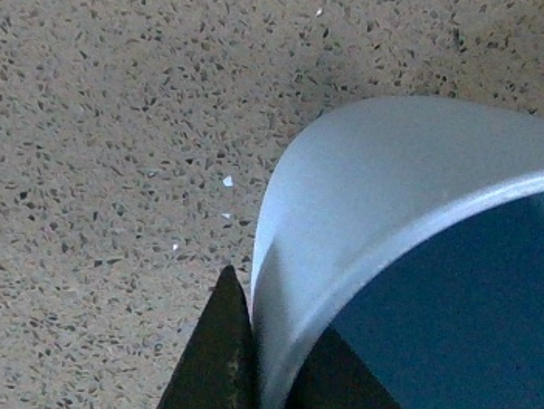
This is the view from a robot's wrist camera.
As for pixel (174, 178) and pixel (259, 372), the farther away is pixel (174, 178).
The range from the camera to pixel (417, 19) is 7.6 in.
Pixel (104, 358) has a depth from the camera of 7.9 in.
The segment joining pixel (259, 372) and pixel (222, 59) has a length of 5.1 in.
The distance from the camera to pixel (127, 392) is 8.0 in.
The distance of pixel (104, 358) from pixel (174, 178) is about 2.5 in.
From where the picture was taken, pixel (127, 79) is about 7.5 in away.
